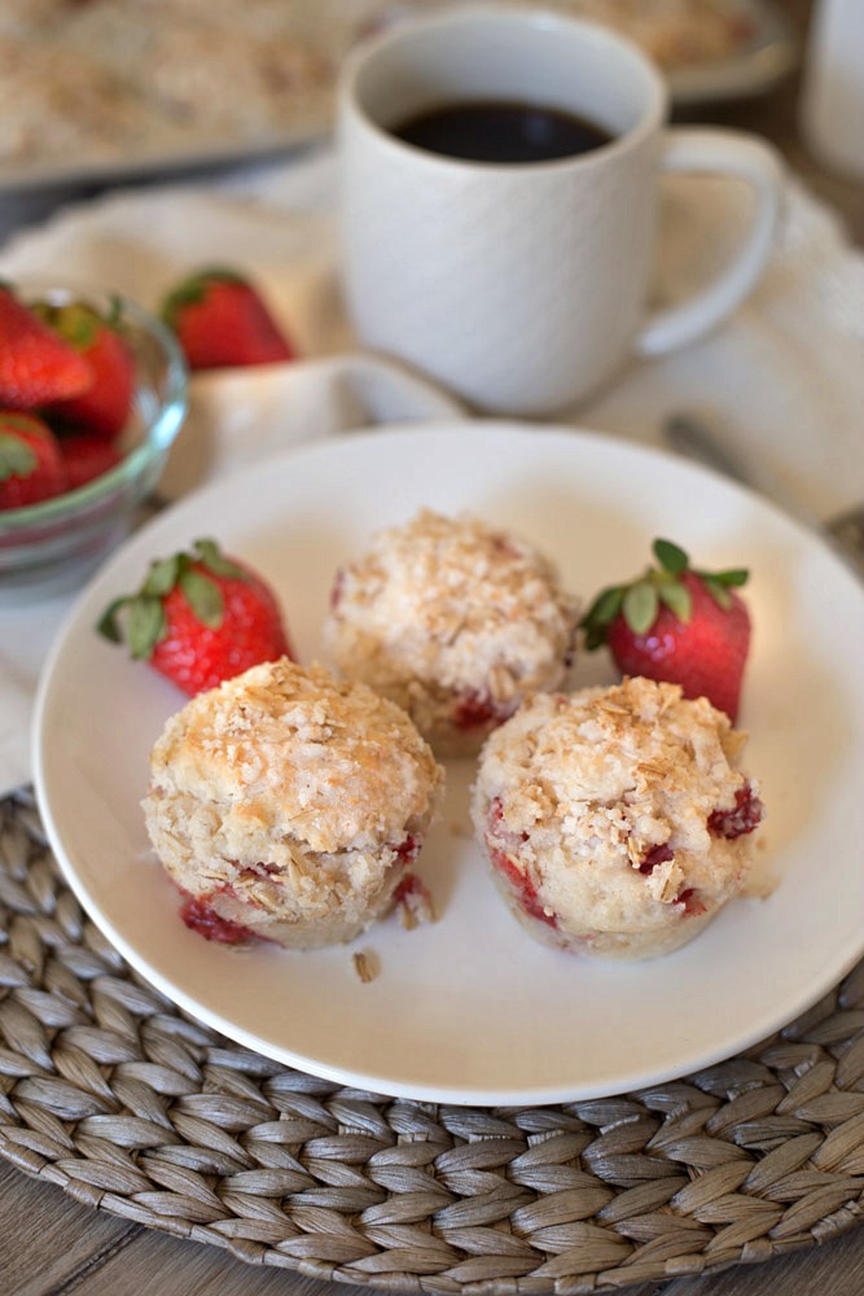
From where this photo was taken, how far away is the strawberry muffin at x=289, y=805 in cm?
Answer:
45.9 cm.
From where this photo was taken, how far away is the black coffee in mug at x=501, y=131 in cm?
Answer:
63.5 cm.
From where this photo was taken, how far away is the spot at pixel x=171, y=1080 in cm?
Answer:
48.1 cm.
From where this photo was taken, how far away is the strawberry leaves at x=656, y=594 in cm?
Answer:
51.3 cm.
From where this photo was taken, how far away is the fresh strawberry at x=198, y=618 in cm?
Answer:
51.5 cm.
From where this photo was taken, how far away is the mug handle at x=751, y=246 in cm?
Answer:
64.0 cm.
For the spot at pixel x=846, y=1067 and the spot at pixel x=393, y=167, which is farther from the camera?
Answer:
The spot at pixel x=393, y=167.
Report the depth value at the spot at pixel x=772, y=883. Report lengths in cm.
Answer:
49.1 cm.
